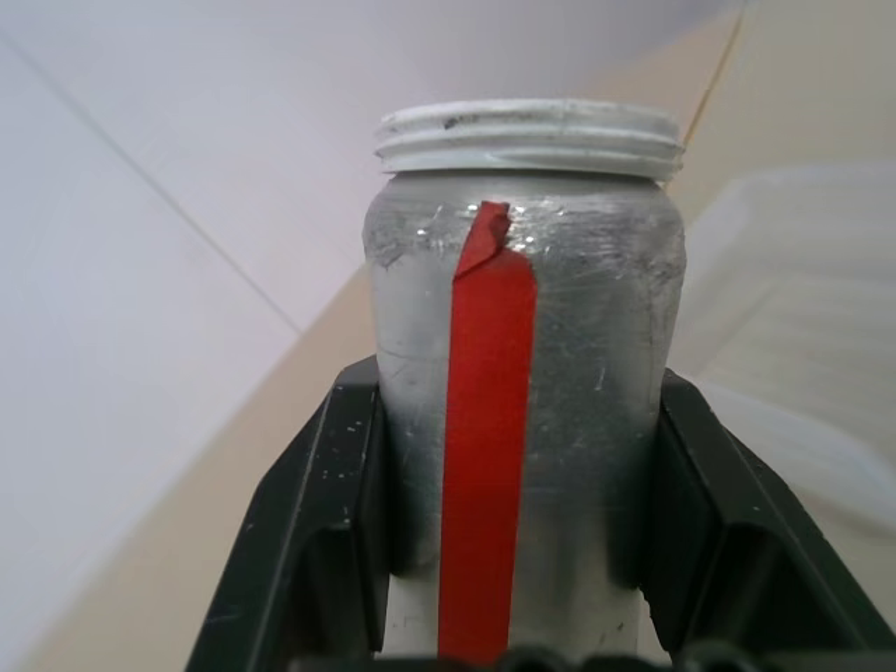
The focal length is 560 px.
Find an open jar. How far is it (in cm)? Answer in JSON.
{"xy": [521, 352], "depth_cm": 6.1}
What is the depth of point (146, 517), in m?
0.480
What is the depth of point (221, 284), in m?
0.555
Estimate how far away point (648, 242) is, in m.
0.061
